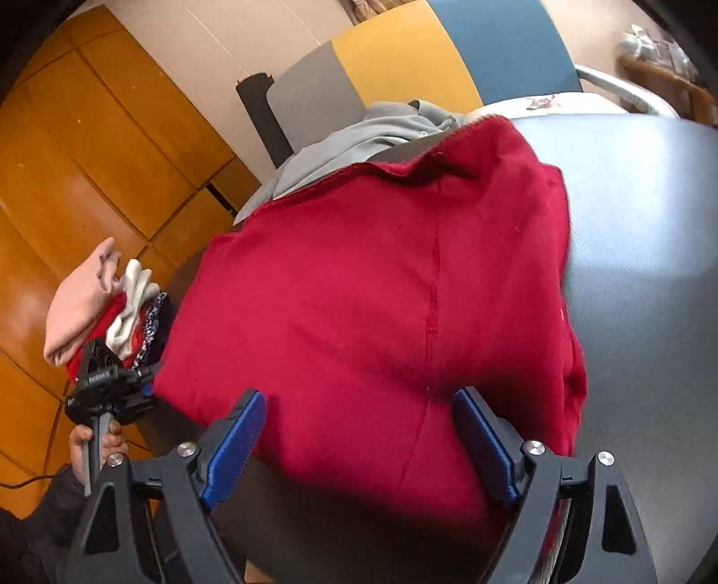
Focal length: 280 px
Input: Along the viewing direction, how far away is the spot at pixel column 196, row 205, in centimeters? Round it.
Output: Approx. 112 cm.
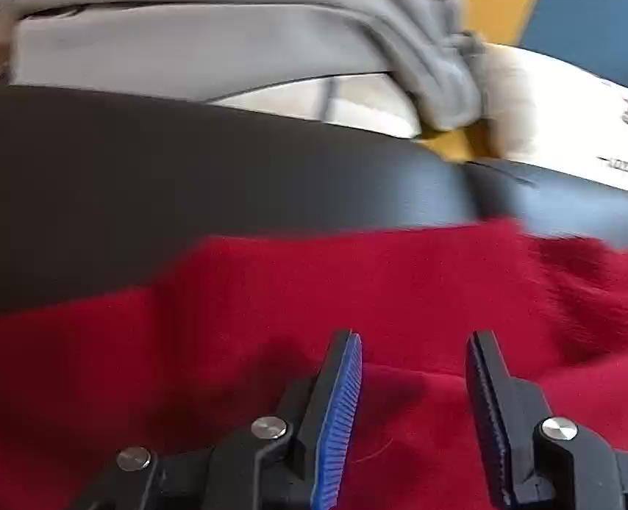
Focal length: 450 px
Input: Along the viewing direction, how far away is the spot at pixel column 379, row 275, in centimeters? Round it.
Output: Approx. 17 cm.
